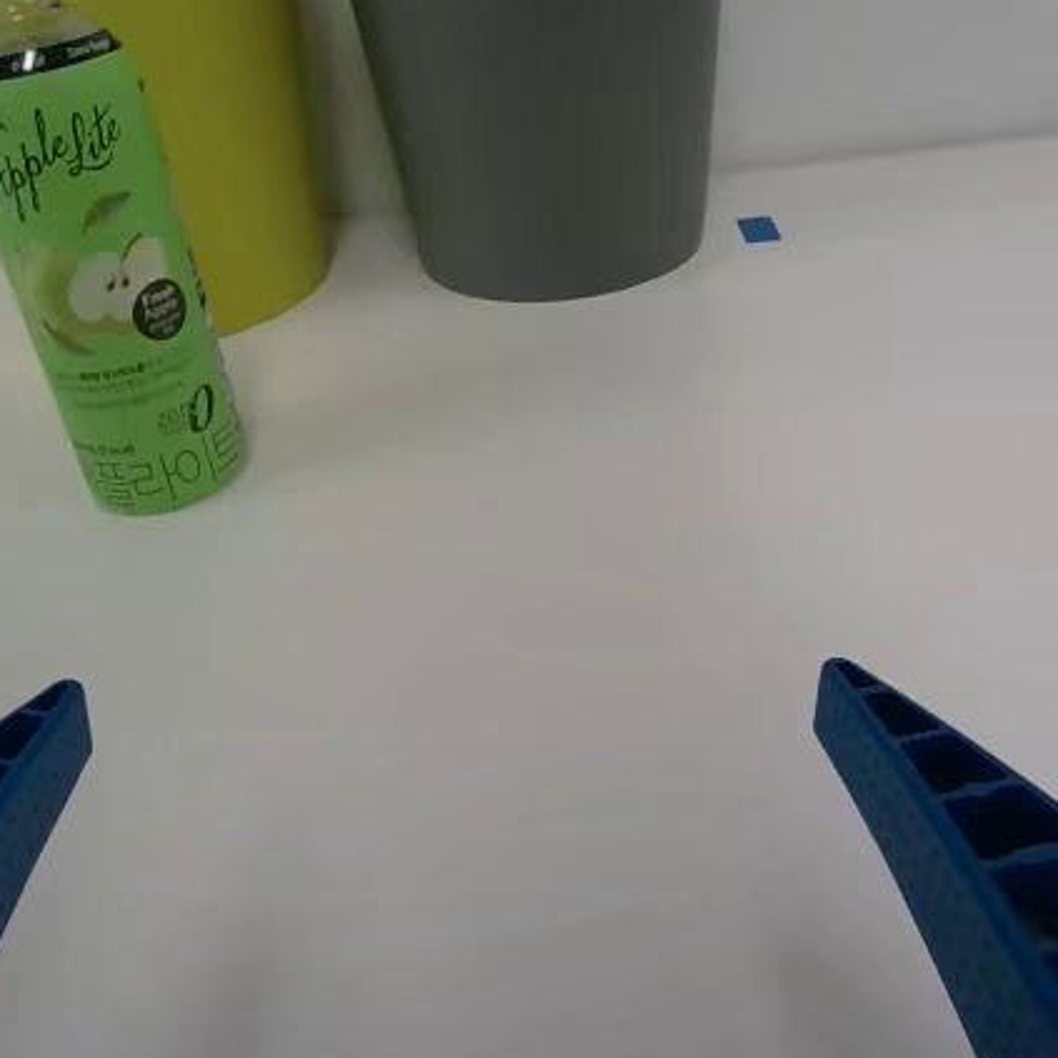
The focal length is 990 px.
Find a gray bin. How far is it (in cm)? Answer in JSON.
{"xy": [539, 3], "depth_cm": 41.1}
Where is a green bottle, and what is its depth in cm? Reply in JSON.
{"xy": [68, 166], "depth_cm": 30.7}
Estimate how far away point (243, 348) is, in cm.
49.5
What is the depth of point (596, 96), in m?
0.44
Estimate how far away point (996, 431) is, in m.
0.34
